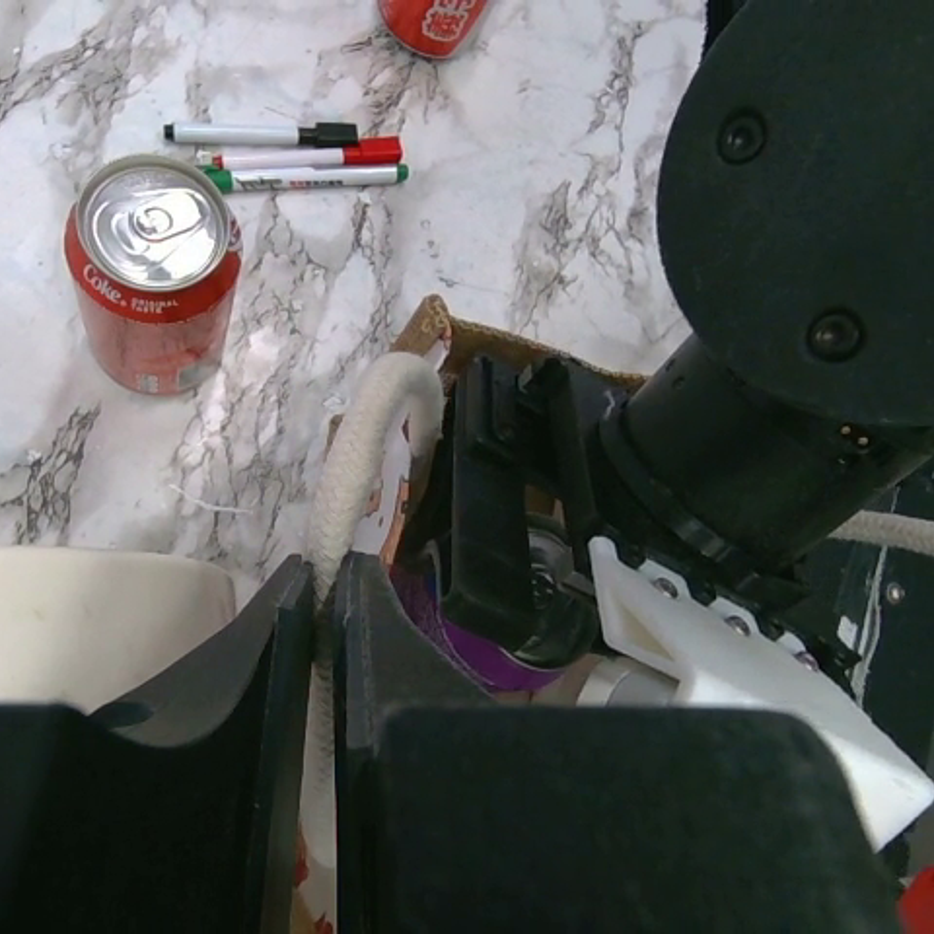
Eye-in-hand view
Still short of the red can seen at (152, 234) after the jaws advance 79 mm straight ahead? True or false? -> true
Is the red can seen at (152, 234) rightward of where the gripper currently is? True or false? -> false
